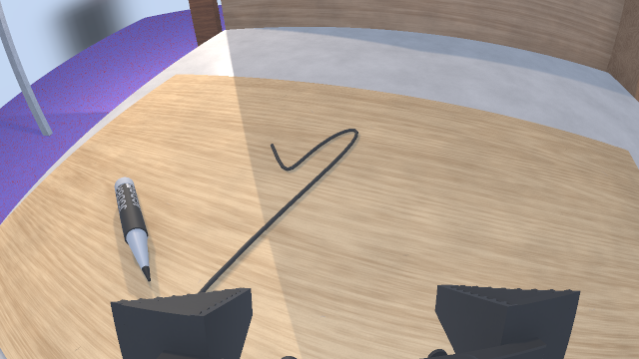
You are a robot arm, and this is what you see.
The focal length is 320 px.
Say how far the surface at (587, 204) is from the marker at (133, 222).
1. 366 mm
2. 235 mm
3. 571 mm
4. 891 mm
1.

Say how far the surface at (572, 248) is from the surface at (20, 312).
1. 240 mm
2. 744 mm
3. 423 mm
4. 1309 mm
3.

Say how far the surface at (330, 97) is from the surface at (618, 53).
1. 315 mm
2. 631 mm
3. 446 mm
2.

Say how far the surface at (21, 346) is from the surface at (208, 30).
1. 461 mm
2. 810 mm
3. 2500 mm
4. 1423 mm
4.

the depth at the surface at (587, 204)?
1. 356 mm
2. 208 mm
2.

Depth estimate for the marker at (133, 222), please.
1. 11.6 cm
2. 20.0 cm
2.

